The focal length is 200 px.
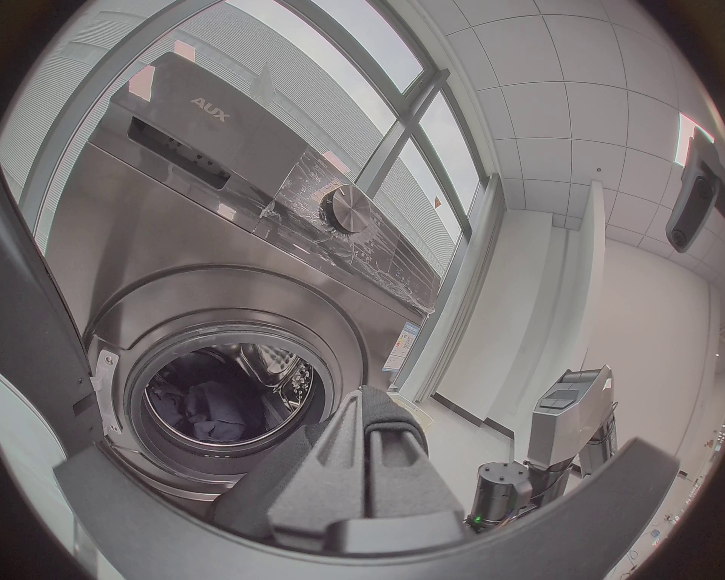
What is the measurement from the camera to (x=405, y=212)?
4.610 feet

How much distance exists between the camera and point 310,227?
0.20m

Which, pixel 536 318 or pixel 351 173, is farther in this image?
pixel 536 318

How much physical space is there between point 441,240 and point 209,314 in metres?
1.99

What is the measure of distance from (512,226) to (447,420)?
2.58 m

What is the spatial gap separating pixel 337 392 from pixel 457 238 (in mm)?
2204

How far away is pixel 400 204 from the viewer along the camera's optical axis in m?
1.34

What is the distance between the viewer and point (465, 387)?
2.00 metres

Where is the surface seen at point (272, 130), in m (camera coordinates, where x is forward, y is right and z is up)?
(0.155, -0.091, 0.162)

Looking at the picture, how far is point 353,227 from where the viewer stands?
8.88 inches

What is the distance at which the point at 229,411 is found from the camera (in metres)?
0.35

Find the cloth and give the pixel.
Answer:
[259, 475]

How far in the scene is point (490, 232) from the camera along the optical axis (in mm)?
2035

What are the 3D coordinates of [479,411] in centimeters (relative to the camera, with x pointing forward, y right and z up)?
(180.0, 133.4, -137.5)

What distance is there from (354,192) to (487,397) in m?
2.52

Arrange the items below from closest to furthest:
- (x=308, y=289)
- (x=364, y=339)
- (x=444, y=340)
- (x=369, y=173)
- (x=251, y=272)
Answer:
1. (x=251, y=272)
2. (x=308, y=289)
3. (x=364, y=339)
4. (x=369, y=173)
5. (x=444, y=340)

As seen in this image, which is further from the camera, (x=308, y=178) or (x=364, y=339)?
(x=364, y=339)

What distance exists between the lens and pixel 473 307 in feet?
7.15
